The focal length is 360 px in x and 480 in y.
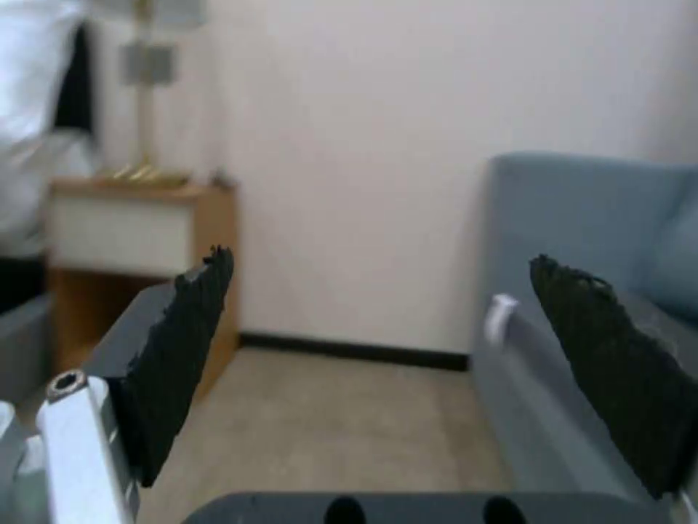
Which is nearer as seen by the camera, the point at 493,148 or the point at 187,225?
the point at 187,225

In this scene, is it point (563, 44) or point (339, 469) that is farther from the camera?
point (563, 44)

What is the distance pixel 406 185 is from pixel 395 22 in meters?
0.385

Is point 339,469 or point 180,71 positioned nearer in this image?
point 339,469

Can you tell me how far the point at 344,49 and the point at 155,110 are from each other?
661mm

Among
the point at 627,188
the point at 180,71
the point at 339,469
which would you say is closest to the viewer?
the point at 339,469

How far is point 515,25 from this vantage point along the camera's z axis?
1.095 metres

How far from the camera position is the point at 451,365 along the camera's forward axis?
4.113ft

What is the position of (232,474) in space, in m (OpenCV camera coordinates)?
(-0.260, 0.348, 0.777)

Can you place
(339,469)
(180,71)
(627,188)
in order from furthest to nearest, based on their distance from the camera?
1. (180,71)
2. (627,188)
3. (339,469)

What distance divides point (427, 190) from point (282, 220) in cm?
49.6

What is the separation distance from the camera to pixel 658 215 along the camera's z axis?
0.971 metres

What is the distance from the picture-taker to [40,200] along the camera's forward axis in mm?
930

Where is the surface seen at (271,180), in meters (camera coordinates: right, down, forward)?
(-0.270, -0.213, 1.210)

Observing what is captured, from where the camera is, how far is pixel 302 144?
3.898ft

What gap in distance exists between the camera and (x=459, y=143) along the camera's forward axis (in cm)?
115.4

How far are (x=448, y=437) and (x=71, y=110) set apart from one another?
1363 millimetres

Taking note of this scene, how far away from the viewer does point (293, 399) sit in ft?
3.400

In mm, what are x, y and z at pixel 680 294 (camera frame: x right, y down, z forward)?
(779, 55, 837)

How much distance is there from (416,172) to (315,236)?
1.236ft

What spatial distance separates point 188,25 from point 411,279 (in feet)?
3.043

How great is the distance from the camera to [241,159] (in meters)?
1.207

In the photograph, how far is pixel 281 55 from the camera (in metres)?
1.155
